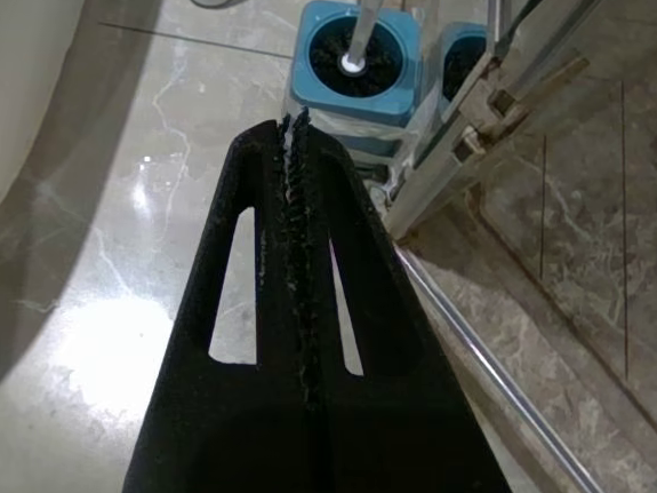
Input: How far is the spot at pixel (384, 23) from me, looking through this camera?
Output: Its depth is about 61.9 centimeters.
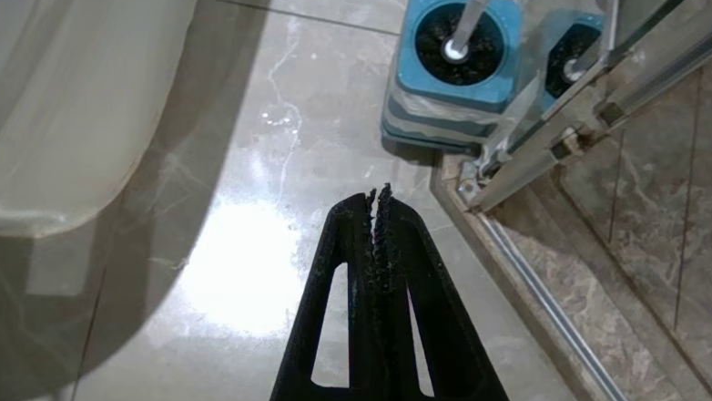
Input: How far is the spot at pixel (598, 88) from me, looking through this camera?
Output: Its depth is about 36.3 centimeters.
